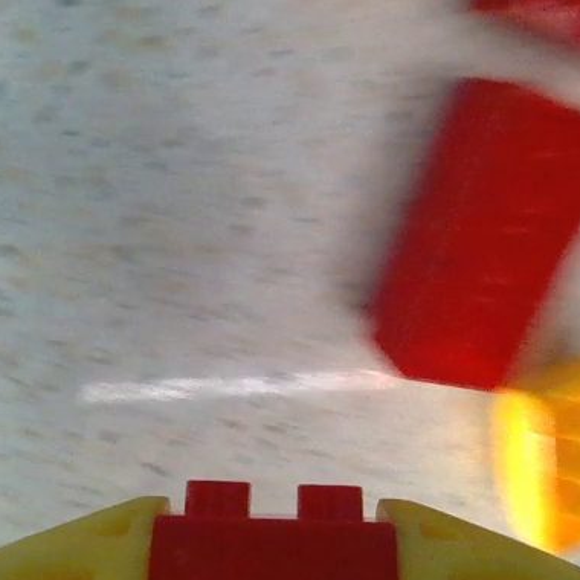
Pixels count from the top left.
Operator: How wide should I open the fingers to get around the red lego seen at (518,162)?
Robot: The width across the red lego seen at (518,162) works out to 0.034 m.
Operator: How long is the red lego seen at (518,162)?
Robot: In the real world, the longest dimension of the red lego seen at (518,162) is about 0.062 m.
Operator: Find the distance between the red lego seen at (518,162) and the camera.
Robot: Along the camera's viewing axis, the red lego seen at (518,162) is 0.115 m out.
